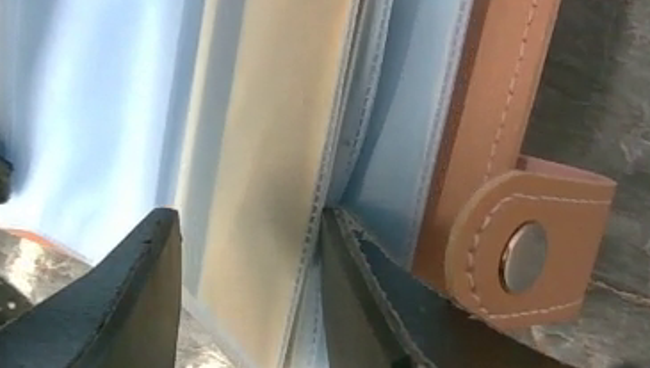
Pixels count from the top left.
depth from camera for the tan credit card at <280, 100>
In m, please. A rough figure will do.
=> about 0.16 m
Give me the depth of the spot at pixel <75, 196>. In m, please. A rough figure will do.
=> about 0.20 m
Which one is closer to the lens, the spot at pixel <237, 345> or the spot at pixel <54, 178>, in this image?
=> the spot at pixel <237, 345>
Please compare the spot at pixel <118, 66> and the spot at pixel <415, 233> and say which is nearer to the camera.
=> the spot at pixel <415, 233>
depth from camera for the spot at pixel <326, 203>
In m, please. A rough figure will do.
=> about 0.15 m
